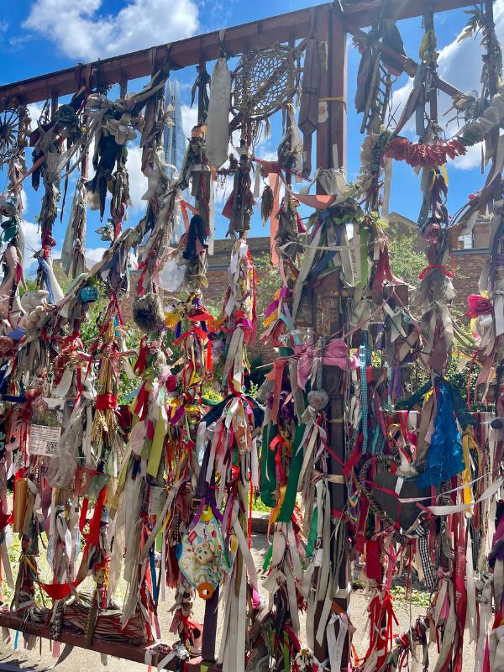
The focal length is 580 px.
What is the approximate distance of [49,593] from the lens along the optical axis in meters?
2.21

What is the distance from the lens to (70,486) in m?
2.28

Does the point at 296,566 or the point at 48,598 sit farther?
the point at 48,598

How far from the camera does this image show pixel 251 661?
6.15 feet

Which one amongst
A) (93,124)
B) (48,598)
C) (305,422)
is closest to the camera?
(305,422)

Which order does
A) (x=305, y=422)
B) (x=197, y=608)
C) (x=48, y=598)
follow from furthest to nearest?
(x=197, y=608)
(x=48, y=598)
(x=305, y=422)

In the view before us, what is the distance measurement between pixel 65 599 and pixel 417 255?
8.84m

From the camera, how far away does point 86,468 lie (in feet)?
7.27

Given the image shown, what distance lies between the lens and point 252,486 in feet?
6.44

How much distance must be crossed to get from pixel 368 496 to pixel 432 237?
809 millimetres

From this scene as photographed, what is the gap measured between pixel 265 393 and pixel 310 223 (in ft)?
1.83

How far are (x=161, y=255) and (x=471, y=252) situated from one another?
8.63 metres

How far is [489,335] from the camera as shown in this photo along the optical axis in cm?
166

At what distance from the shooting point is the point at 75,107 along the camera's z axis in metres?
2.47

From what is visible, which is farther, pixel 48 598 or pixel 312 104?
pixel 48 598

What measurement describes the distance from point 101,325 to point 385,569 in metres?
1.39

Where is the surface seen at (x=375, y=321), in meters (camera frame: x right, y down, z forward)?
(0.39, -0.05, 1.85)

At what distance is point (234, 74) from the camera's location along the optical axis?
2055mm

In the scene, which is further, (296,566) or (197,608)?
(197,608)

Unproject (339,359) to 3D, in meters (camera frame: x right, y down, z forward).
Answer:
(0.27, 0.07, 1.75)

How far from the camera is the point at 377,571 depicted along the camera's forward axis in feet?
5.96

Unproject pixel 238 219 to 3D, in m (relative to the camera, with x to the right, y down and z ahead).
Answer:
(-0.05, -0.41, 2.04)

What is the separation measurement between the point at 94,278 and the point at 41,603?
1.58m
